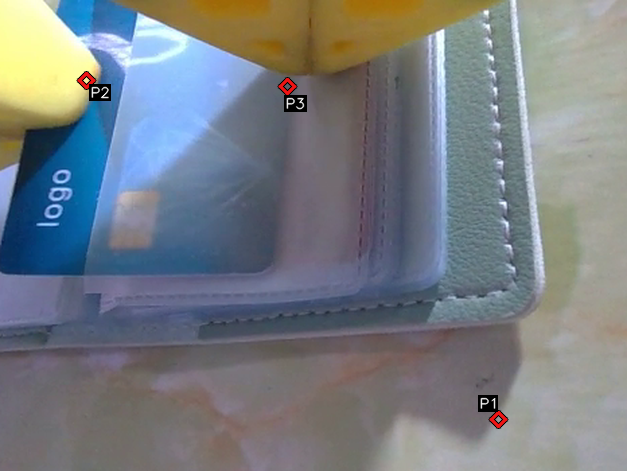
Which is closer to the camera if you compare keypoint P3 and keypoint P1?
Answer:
keypoint P1
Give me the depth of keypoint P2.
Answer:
roughly 10.5 cm
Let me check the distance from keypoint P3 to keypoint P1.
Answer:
roughly 6.4 cm
